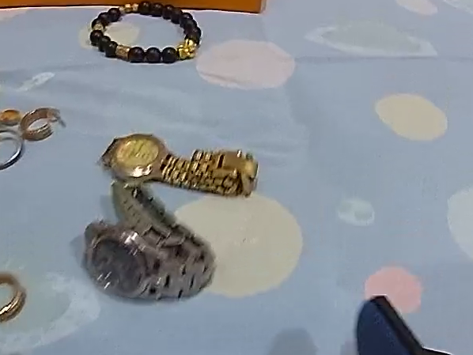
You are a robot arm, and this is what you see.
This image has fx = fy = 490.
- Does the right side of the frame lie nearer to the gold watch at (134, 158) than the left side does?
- no
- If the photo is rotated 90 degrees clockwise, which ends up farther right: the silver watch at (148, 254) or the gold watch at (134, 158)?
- the gold watch
